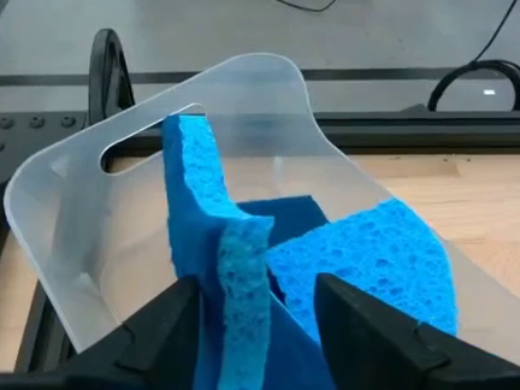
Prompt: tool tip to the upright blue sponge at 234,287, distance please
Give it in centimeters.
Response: Approximately 1.2 centimeters.

